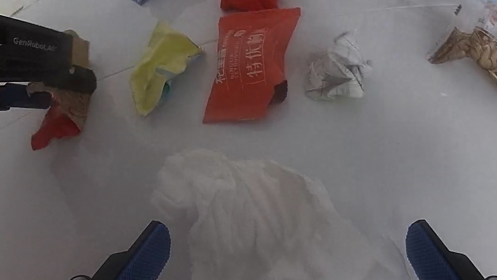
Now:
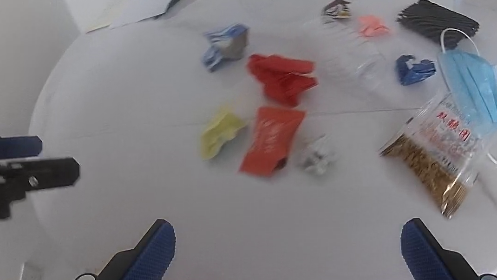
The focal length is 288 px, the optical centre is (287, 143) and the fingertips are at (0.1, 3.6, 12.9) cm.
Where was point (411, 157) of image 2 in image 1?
[486, 55]
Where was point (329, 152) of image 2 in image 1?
[362, 60]
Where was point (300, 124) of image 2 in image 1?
[295, 28]
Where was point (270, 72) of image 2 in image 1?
out of view
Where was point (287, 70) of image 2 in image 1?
out of view
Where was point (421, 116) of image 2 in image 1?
out of view
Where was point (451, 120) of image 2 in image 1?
out of view
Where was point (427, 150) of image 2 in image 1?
out of view
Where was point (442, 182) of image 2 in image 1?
out of view
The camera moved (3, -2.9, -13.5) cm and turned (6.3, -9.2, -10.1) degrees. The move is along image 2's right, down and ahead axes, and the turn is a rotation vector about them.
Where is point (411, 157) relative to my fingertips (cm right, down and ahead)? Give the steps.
Match in image 1: (486, 55)
Lens distortion: too large to triangulate
Depth ≈ 25.4 cm
Right of the camera ≈ 11.8 cm
Down from the camera ≈ 1.3 cm
From the fingertips = (right, down, depth) − fingertips = (11.8, 1.3, 25.4) − (0.1, 3.6, 12.9) = (11.7, -2.3, 12.5) cm
Would closing now pinch that exact spot? no
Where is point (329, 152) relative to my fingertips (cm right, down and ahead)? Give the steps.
Match in image 1: (362, 60)
Lens distortion: small
With the camera's turn undone = (362, 60) rotated by (-6.3, 9.2, 10.1) degrees = (423, 108)
Disparity in x = 423 − 329 = 94 px
Pixels from centre = 423 − 287 = 136 px
Depth = (focal length × move right − pixels from centre × move ahead) / disparity = (288 × 3 − 136 × (-13.5)) / 94 = (864 − (-1836)) / 94 = 2700 / 94 = 28.7 cm
Right of the camera = (x − centre x) × depth / focal length = (329 − 287) × 28.7 / 288 = 4.2 cm
Down from the camera = (y − centre y) × depth / focal length = (152 − 143) × 28.7 / 288 = 0.9 cm
From the fingertips = (right, down, depth) − fingertips = (4.2, 0.9, 28.7) − (0.1, 3.6, 12.9) = (4.1, -2.7, 15.8) cm
Would closing now pinch that exact spot? no
